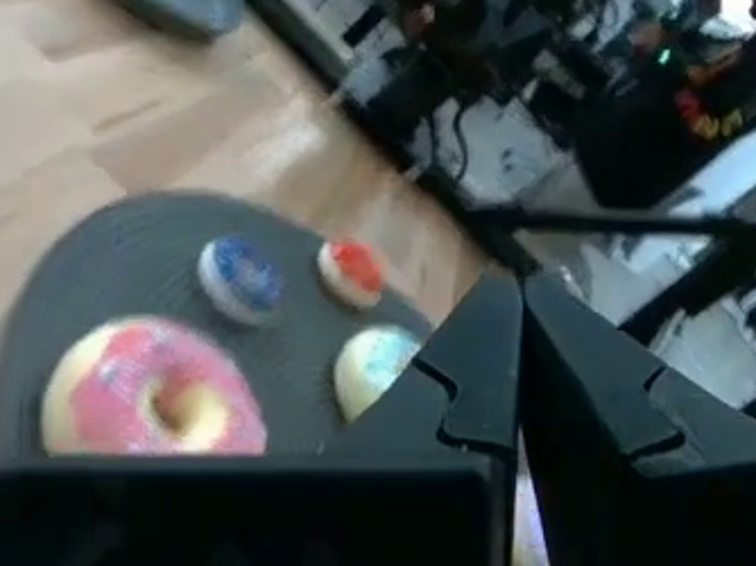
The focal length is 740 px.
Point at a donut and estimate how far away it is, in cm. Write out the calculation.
Pixel: (148, 395)
Edges: (48, 386), (247, 386)
Span in pixels = 247 - 48 = 199 px
Physical span ≈ 7.4 cm
Depth = focal length × physical span / span in pixels = 740 × 7.4 / 199 = 27.5 cm
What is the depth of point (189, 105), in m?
0.502
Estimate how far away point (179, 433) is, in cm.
26.9
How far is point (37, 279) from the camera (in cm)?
29.9
